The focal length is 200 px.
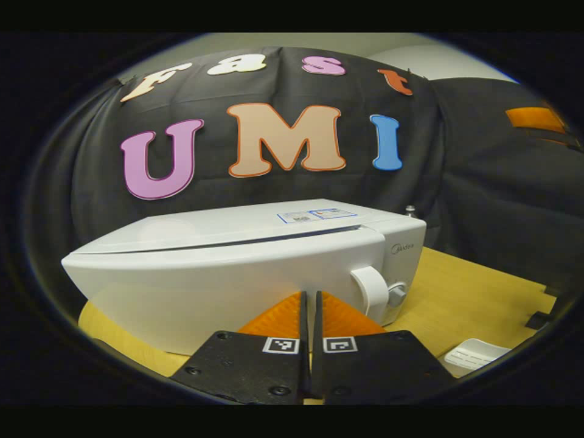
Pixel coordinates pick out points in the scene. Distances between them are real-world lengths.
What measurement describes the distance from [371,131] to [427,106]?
1.259 feet

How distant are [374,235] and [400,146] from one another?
0.656 m

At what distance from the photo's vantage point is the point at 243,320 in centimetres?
13.6

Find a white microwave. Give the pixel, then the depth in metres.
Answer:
(239, 267), 0.126 metres

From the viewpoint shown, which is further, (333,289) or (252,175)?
(252,175)

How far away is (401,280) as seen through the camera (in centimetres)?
19.3

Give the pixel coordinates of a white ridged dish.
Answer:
(473, 354)

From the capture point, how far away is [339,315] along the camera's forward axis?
0.338 feet

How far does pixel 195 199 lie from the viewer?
51.6 centimetres

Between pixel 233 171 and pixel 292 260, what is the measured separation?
47.3 cm

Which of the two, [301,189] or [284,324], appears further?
[301,189]

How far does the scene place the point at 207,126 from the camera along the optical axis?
48.6cm

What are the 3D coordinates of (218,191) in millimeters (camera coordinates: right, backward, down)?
(-218, -535, -90)

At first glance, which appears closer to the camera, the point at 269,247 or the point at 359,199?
the point at 269,247

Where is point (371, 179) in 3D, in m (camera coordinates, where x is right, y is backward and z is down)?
(0.272, -0.620, -0.157)

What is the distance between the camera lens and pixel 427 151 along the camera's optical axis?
58.7 cm

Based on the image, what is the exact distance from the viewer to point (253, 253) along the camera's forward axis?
0.131 metres

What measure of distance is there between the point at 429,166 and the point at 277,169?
0.603 metres

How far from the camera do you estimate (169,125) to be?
1.456ft
